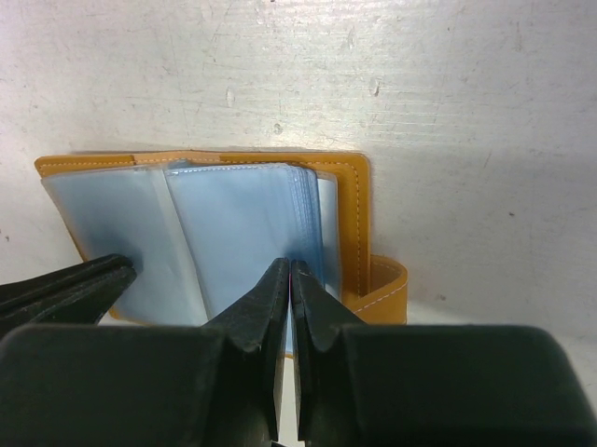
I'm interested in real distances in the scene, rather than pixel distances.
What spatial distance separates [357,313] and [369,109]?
7.0 centimetres

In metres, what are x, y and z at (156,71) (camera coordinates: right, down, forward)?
(-0.055, -0.059, 0.143)

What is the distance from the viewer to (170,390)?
3.0 cm

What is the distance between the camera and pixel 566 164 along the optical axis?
0.104 meters

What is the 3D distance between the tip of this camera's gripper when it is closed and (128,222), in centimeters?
8.5

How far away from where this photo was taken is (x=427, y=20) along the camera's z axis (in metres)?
0.101

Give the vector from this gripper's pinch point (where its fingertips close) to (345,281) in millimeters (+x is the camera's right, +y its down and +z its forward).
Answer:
(23, 5, 0)

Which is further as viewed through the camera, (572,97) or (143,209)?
(143,209)

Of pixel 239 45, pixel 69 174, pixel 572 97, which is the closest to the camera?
pixel 572 97

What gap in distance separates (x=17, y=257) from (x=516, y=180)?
0.305 metres

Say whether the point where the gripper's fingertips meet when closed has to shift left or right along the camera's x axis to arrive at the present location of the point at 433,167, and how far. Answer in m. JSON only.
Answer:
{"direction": "right", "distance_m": 0.047}

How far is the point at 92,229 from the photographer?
181 mm

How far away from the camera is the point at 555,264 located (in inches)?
4.62

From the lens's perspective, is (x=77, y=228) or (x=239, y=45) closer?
(x=239, y=45)

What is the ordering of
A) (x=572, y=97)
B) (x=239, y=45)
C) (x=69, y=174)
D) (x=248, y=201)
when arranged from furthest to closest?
(x=69, y=174)
(x=248, y=201)
(x=239, y=45)
(x=572, y=97)

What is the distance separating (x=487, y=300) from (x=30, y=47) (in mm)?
219

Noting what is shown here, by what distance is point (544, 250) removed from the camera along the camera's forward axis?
0.117 meters

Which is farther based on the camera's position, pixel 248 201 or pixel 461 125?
pixel 248 201

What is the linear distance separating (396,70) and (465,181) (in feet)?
0.134

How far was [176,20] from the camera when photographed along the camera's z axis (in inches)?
5.11

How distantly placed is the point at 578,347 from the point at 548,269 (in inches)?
1.33

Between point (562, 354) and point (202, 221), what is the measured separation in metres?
0.148

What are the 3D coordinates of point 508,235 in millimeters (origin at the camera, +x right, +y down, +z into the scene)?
(69, 4, 119)

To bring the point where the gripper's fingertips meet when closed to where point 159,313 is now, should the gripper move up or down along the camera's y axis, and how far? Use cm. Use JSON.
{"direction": "down", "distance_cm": 3.1}

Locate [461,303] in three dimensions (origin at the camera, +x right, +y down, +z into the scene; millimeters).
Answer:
(62, 30, 137)

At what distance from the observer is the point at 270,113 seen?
132 mm

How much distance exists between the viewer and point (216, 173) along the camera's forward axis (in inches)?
5.87
